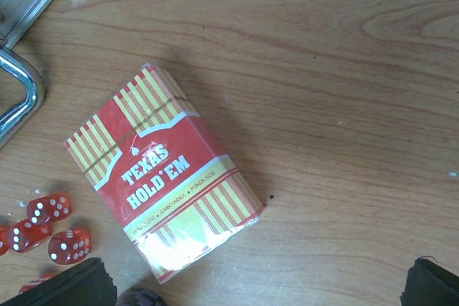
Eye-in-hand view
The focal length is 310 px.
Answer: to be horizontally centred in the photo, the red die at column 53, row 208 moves right.
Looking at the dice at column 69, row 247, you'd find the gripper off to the right in this shot.
